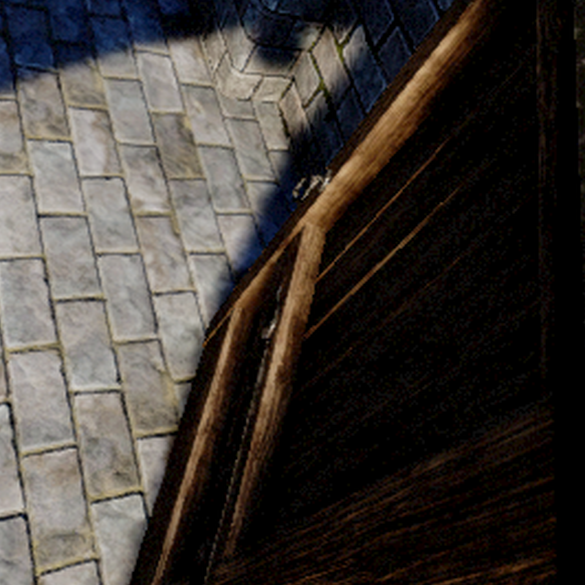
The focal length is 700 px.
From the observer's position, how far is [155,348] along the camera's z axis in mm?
2742

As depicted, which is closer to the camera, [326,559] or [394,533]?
[394,533]

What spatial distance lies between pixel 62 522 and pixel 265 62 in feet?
7.27

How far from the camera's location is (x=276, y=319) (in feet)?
6.31

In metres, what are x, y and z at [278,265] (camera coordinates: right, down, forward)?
(-0.04, -0.08, 2.19)

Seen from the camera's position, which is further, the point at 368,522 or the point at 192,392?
the point at 192,392

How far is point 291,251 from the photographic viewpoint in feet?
6.88

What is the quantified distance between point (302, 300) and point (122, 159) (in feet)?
5.00

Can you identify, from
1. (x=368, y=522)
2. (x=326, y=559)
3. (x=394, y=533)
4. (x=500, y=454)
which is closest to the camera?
(x=500, y=454)

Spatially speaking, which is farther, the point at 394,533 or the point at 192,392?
the point at 192,392

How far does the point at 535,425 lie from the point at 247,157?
2855 millimetres

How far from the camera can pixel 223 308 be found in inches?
106

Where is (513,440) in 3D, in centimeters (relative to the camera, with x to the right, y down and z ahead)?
(24, 16, 74)

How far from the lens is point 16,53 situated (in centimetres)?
312

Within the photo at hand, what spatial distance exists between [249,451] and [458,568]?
968 mm

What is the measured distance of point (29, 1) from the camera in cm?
330

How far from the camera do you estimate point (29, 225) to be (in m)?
2.76

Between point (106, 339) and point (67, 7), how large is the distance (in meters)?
1.72

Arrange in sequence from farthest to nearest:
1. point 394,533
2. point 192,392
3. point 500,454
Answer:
point 192,392
point 394,533
point 500,454

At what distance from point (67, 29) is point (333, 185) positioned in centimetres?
202

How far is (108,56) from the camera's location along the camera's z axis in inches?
132

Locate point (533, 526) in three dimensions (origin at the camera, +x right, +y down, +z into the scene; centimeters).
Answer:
(23, 22, 66)

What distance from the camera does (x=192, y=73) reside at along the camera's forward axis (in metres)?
3.52
